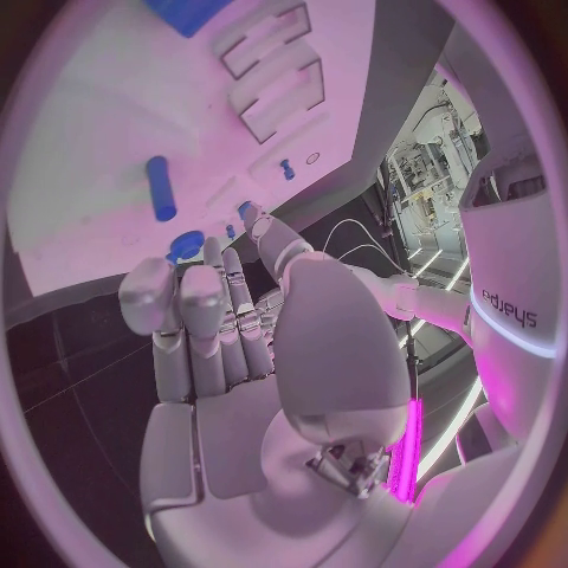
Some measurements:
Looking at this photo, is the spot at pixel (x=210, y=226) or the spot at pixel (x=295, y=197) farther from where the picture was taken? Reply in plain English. The spot at pixel (x=295, y=197) sits farther back.
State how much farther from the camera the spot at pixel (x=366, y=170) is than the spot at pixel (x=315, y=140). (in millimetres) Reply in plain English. Roughly 206 mm.
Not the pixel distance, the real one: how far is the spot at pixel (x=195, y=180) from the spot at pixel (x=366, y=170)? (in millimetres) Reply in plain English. That's roughly 449 mm.
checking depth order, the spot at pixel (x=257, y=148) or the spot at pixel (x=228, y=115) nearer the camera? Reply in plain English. The spot at pixel (x=228, y=115), it seems.
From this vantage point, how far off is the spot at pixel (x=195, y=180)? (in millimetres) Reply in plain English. It's roughly 141 mm from the lens.
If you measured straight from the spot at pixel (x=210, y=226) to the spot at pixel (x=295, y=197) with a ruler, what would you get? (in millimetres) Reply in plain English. Straight line: 191 mm.
